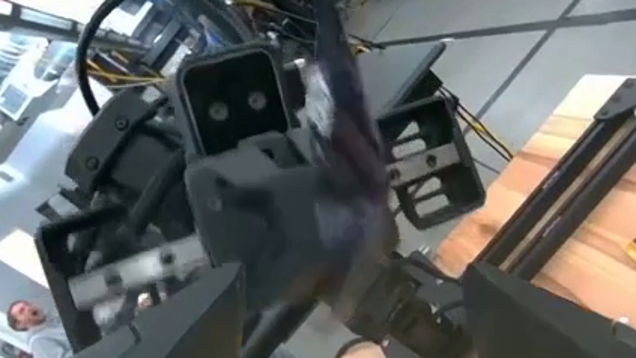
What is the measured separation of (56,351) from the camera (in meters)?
3.637

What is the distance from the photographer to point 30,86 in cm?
460.8

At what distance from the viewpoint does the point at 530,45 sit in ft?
8.995

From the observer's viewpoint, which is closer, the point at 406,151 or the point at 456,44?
the point at 406,151

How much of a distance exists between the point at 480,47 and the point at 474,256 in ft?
9.725

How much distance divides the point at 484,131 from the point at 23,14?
3.175m

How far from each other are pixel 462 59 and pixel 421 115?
337.7 centimetres

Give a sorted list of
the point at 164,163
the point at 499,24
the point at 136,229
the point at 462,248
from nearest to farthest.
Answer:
1. the point at 136,229
2. the point at 164,163
3. the point at 462,248
4. the point at 499,24

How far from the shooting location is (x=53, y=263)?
0.177m

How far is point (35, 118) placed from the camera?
4.809 meters

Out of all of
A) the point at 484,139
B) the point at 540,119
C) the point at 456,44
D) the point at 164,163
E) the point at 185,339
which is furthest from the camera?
the point at 456,44

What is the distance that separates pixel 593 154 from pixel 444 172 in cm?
42.3

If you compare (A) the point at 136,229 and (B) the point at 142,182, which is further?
(B) the point at 142,182

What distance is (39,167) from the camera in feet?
15.521

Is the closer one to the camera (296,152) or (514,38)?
(296,152)

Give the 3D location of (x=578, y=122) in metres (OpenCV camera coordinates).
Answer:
(0.336, -0.072, 0.632)

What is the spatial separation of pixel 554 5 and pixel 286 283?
3.139 m

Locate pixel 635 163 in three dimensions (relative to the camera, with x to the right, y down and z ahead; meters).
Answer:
(0.339, -0.016, 0.519)

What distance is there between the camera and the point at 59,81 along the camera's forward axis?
16.173 feet

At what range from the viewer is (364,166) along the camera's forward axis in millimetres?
118

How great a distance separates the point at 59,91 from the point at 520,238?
535.6cm

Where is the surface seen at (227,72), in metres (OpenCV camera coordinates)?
(-0.040, -0.047, 0.219)

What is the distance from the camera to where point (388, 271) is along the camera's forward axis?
1.646 feet
